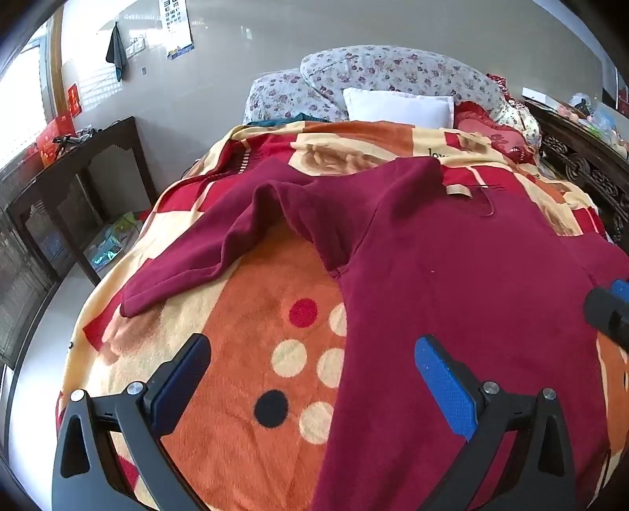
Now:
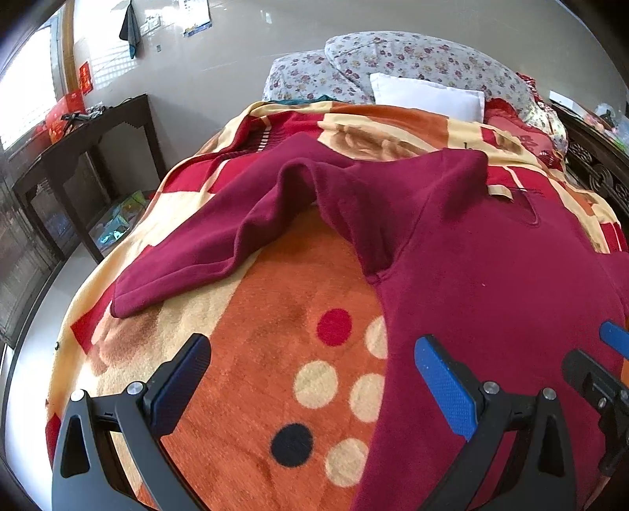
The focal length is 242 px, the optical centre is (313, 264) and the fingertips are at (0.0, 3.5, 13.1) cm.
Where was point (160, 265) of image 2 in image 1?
[162, 272]
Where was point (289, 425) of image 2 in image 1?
[268, 391]
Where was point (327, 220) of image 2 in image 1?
[293, 228]
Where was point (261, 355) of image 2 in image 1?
[245, 337]
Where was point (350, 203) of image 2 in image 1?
[309, 214]
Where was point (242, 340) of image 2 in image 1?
[230, 326]
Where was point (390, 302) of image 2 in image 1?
[347, 291]
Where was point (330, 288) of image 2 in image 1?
[299, 283]
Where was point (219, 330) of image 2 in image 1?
[211, 320]
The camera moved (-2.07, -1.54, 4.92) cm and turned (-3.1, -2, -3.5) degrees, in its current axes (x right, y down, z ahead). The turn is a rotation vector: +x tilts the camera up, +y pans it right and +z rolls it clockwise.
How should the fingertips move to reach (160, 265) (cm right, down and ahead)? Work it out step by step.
Same point in image 1: (162, 272)
Lens distortion: large, but it has little effect on this depth
With the camera's turn undone = (162, 272) rotated by (3.1, 2, 3.5) degrees = (174, 250)
Disparity in y = 250 - 265 = -15 px
Pixels from centre = 250 - 264 = -14 px
Depth = (focal length * move down - pixels from centre * move ahead) / disparity = (242 * (-1.54) - (-14) * 4.92) / (-15) = (-372.68 - (-68.88)) / (-15) = -303.8 / (-15) = 20.3 cm
Right of the camera ≈ -14.9 cm
Down from the camera ≈ 0.0 cm
Offset = (right, down, depth) - fingertips = (-14.9, 0.0, 20.3) - (0.0, 3.5, 13.1) = (-14.9, -3.5, 7.2) cm
Would closing now pinch that exact spot? no
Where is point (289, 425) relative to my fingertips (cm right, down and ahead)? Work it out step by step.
Same point in image 1: (268, 391)
Lens distortion: too large to triangulate
Estimated depth ≈ 13.9 cm
Right of the camera ≈ -1.6 cm
Down from the camera ≈ 11.0 cm
Offset = (right, down, depth) - fingertips = (-1.6, 11.0, 13.9) - (0.0, 3.5, 13.1) = (-1.6, 7.5, 0.8) cm
Would closing now pinch that exact spot? no
